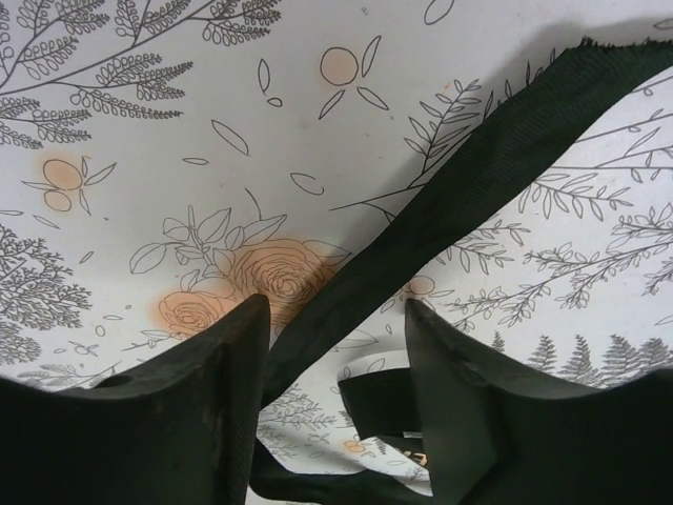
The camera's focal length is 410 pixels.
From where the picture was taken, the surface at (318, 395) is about 192 mm away.
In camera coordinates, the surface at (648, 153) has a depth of 108 mm.
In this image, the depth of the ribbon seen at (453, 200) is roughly 117 mm.
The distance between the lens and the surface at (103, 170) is 122 mm.
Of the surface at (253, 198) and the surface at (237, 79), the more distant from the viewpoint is the surface at (253, 198).
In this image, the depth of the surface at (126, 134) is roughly 114 mm.
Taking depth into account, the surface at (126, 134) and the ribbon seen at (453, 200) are 94 mm apart.
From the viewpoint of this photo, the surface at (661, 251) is 128 mm away.
